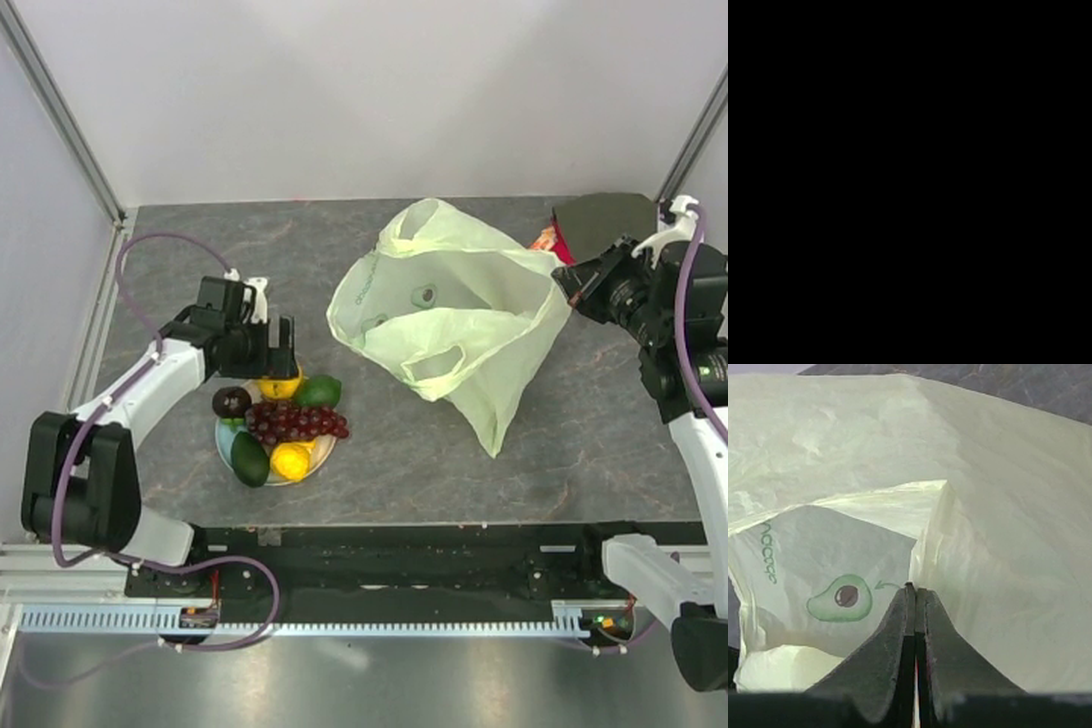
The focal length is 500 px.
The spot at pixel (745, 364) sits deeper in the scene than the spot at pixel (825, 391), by 0.55m.
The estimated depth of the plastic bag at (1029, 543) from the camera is 0.20m.
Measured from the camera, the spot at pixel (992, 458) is 0.22m away.
